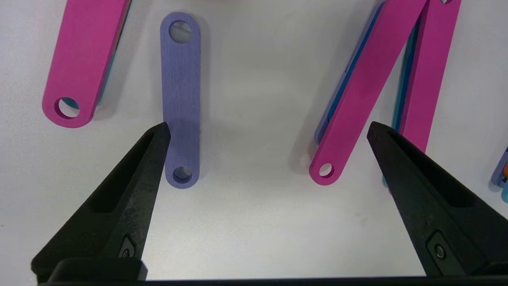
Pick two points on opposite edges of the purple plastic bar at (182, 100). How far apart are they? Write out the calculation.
Real size ≈ 1.8 cm
Edges: (162, 100), (199, 100)
Size in pixels = 199 − 162 = 37 px
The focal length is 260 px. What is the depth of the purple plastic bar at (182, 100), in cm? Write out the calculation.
Depth = focal length × real size / size in pixels = 260 × 1.8 / 37 = 12.6 cm
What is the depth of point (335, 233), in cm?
17.9
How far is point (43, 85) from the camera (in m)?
0.118
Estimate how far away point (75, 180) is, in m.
0.133
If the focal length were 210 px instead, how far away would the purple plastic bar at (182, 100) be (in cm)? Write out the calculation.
Depth = focal length × real size / size in pixels = 210 × 1.8 / 37 = 10.2 cm
